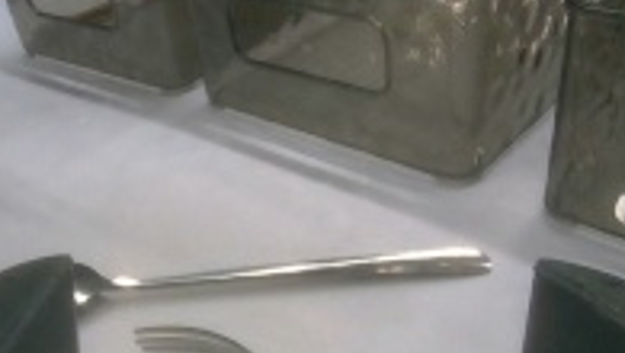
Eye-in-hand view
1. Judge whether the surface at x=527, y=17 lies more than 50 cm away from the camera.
Nope
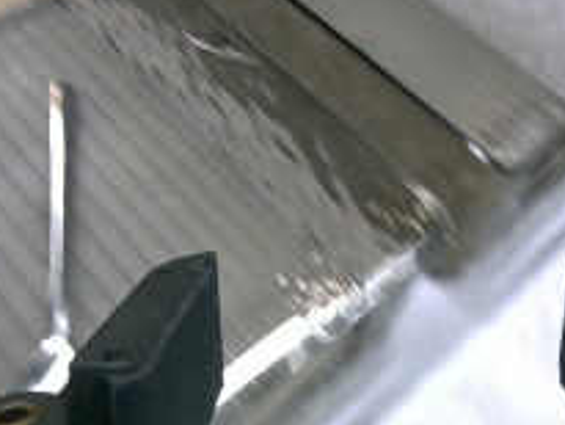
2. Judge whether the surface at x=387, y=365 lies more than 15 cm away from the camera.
Yep
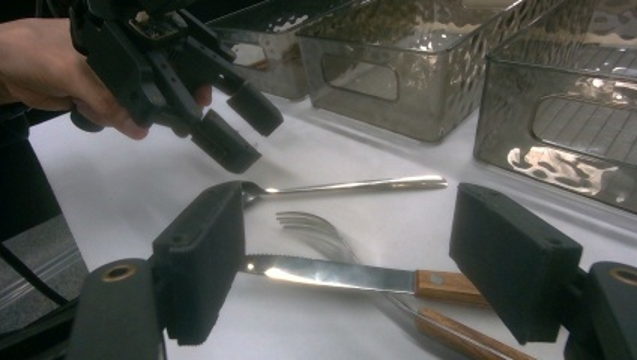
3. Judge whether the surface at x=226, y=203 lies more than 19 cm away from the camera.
Nope
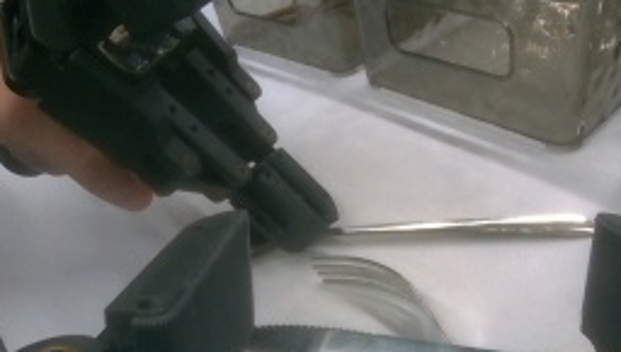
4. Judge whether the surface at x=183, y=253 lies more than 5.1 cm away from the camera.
Yep
